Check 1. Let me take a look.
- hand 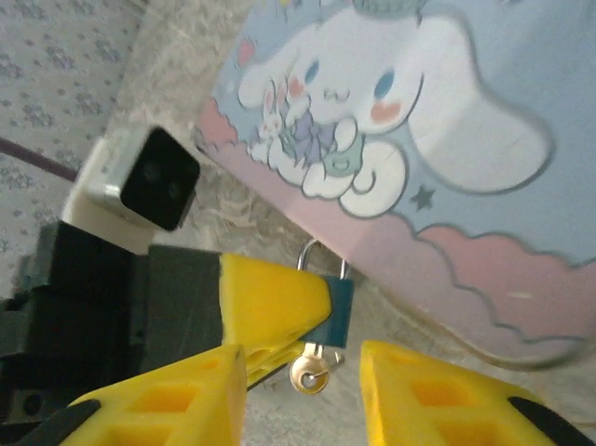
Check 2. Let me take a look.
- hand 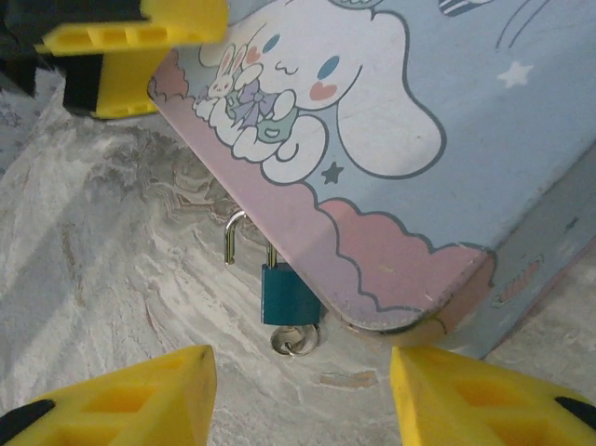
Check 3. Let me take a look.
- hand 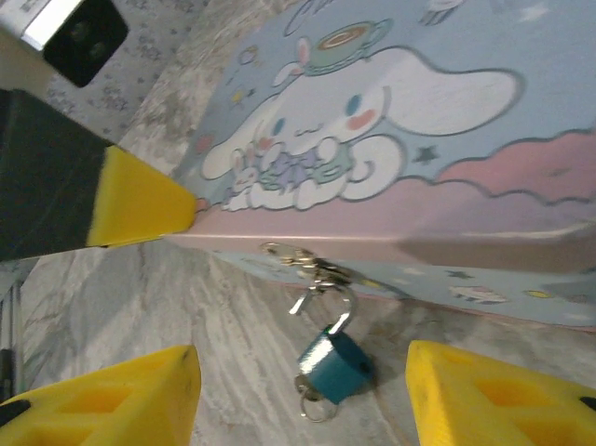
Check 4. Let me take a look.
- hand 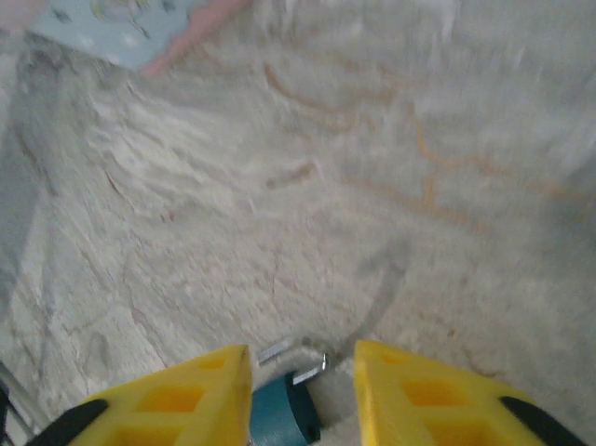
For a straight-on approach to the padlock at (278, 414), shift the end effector 8 mm left and 40 mm down.
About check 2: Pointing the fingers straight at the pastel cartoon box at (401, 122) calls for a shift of 22 mm right and 58 mm up.
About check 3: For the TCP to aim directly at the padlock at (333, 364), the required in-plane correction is 12 mm right and 36 mm down.
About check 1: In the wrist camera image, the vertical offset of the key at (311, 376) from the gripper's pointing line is 40 mm down.
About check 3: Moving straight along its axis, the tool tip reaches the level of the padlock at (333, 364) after 33 mm.
